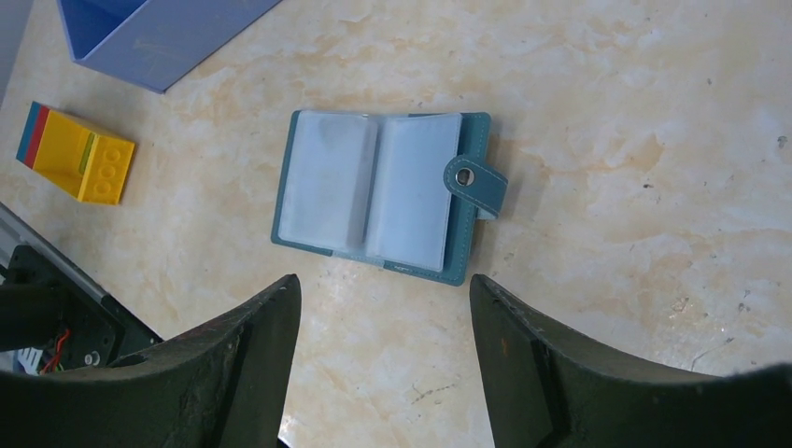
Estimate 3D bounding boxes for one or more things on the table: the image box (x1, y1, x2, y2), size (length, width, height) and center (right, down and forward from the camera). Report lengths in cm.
1. open teal notebook: [271, 110, 507, 286], [16.1, 9.9, 4.7], [-1.4, -2.3, 25.7] cm

